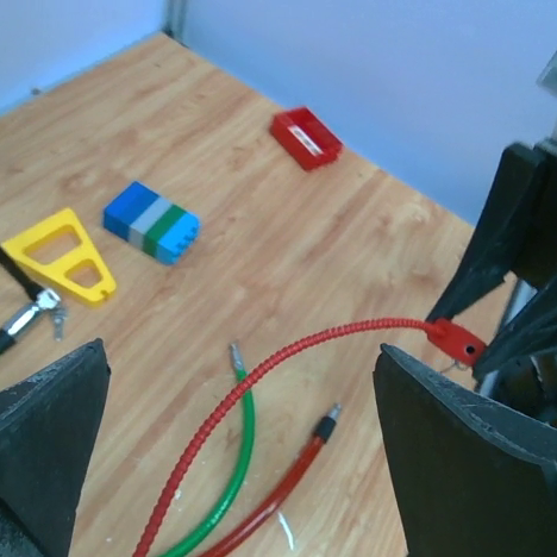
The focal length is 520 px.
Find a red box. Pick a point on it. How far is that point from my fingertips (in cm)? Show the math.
Where the fingertips would meet: pixel (240, 350), depth ≈ 14.9 cm
Red box: pixel (307, 139), depth ≈ 77.9 cm
Ahead = object depth - fingertip depth = 77.9 - 14.9 = 63.0 cm
Right of the fingertips ≈ 9.6 cm
Down from the fingertips ≈ -24.6 cm
Total distance = sqrt(ahead^2 + right^2 + down^2) = sqrt(63.0^2 + 9.6^2 + (-24.6)^2) = 68.3 cm
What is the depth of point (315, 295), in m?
0.643
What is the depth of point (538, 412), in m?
0.570
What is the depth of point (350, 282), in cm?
66.7
